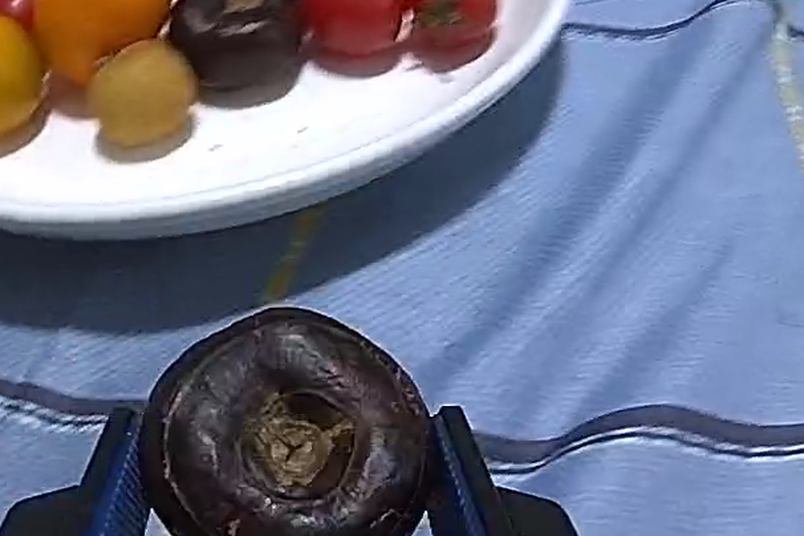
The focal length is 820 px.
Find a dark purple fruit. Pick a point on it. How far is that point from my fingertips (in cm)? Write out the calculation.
Where the fingertips would meet: pixel (297, 449), depth: about 12.9 cm
Dark purple fruit: pixel (281, 442), depth: about 11.0 cm
Ahead = object depth - fingertip depth = 11.0 - 12.9 = -1.9 cm
Right of the fingertips: about -0.2 cm
Down from the fingertips: about -0.6 cm
Straight-line distance = sqrt(ahead^2 + right^2 + down^2) = sqrt((-1.9)^2 + (-0.2)^2 + (-0.6)^2) = 2.0 cm
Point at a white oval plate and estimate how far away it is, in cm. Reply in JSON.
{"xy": [68, 178], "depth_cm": 22.7}
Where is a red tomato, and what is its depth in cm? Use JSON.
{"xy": [348, 4], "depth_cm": 23.4}
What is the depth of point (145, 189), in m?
0.221
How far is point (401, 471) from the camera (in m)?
0.108
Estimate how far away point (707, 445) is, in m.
0.155
